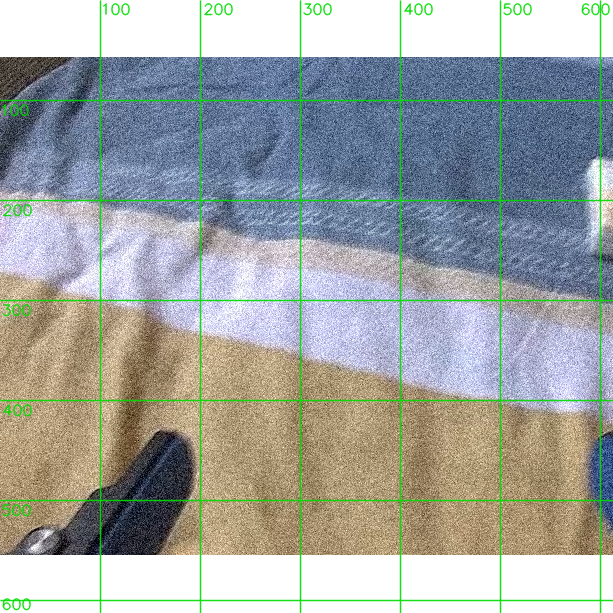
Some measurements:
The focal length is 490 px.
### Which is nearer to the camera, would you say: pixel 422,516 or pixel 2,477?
pixel 422,516

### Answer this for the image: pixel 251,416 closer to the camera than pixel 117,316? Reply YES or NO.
YES

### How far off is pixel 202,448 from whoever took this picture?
8.4 in

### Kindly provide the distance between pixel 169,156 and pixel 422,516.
11.7 in

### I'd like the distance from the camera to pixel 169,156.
13.8 in

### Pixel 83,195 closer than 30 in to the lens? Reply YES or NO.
YES

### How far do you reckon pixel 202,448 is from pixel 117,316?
3.8 in

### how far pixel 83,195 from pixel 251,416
8.8 in

